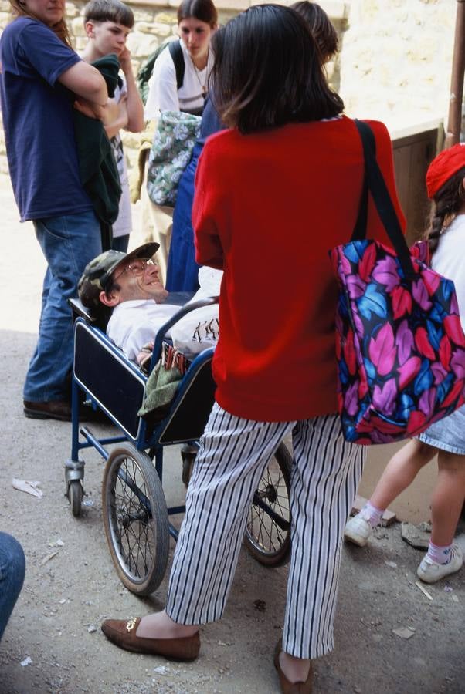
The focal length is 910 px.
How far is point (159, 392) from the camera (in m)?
2.751
